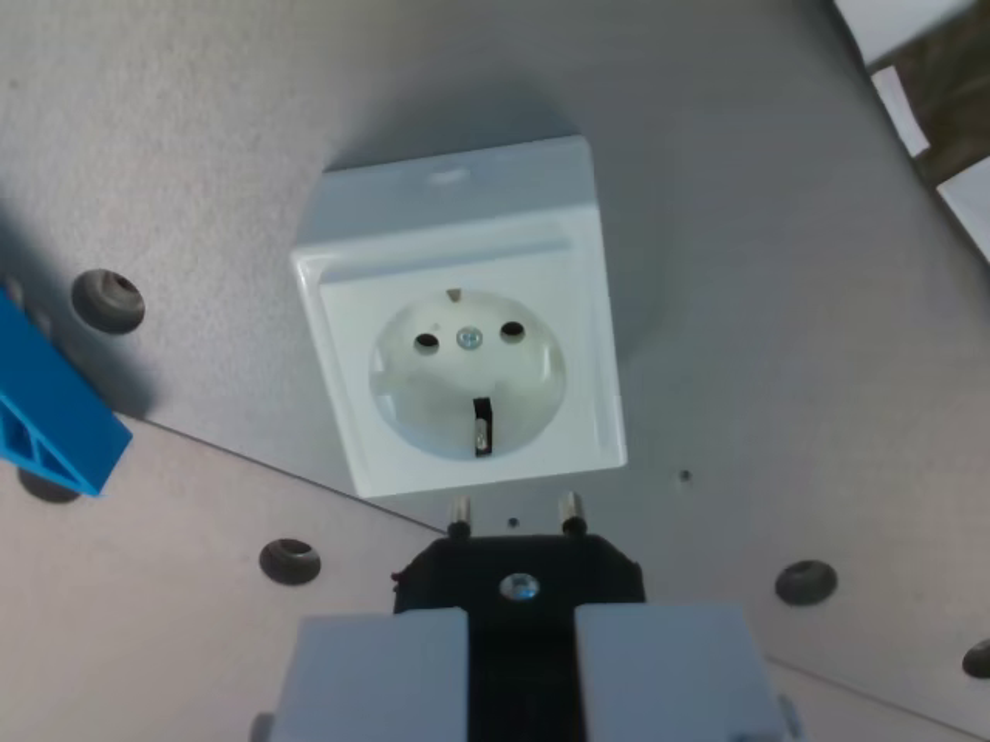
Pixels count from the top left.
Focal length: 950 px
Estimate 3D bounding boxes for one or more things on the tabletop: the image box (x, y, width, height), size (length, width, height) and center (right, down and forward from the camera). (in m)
white power socket: [292, 138, 334, 360], [0.059, 0.059, 0.050], [-0.005, -0.013, 0.211] m

